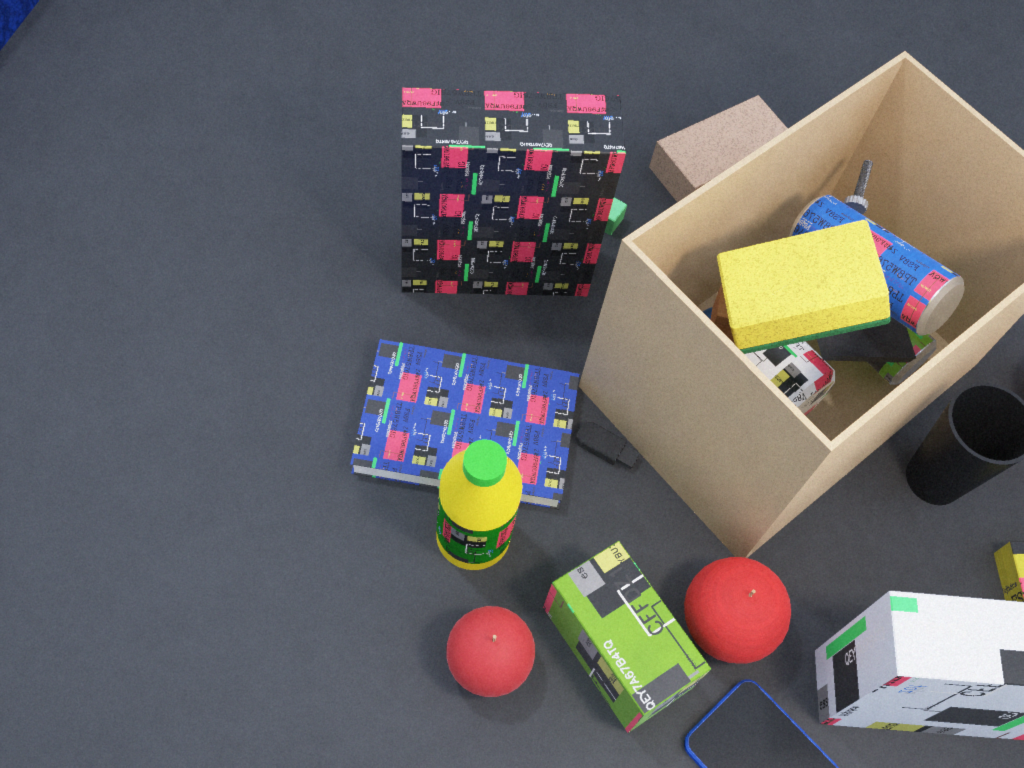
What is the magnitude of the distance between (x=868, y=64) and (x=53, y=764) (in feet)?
3.24

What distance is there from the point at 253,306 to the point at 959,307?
61.2 centimetres

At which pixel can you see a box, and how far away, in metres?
[713, 146], 1.070 metres

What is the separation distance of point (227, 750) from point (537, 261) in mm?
456

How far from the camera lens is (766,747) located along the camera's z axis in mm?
851

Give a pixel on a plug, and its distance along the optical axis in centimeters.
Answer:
(605, 445), 94.9 centimeters

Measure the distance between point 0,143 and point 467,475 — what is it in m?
0.58

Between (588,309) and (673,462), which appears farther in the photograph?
(588,309)

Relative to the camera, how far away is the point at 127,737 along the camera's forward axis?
82.4cm

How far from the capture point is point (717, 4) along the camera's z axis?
121.0cm

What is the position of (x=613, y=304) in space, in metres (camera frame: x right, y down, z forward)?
(0.075, -0.059, 0.854)

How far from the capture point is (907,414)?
3.042 ft

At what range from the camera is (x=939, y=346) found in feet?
3.39

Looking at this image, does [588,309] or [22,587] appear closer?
[22,587]

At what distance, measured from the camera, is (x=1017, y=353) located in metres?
1.04

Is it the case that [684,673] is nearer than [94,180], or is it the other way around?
[684,673]

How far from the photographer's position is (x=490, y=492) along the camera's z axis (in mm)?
798

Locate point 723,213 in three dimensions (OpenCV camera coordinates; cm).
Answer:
(16.2, -13.1, 88.2)

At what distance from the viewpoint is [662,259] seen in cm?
86.6
